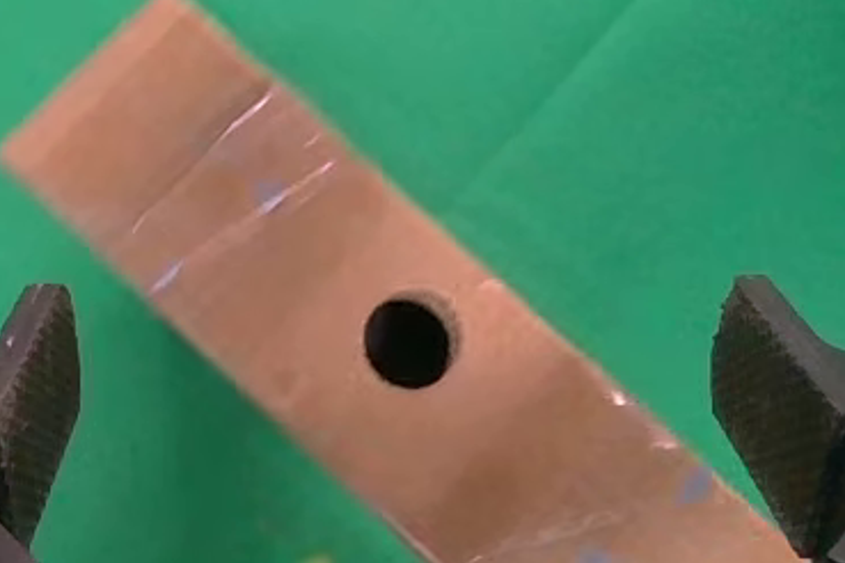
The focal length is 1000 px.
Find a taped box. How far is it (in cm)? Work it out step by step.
Location: (385, 349)
Edge pixels: (321, 464), (493, 277)
Apparent size = √((493 - 321)² + (464 - 277)²) = 254 px
Real size ≈ 5.1 cm
Depth = focal length × real size / apparent size = 1000 × 5.1 / 254 = 20.1 cm
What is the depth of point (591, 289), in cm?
45.6
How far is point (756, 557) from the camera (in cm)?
19.0
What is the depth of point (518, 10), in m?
0.464
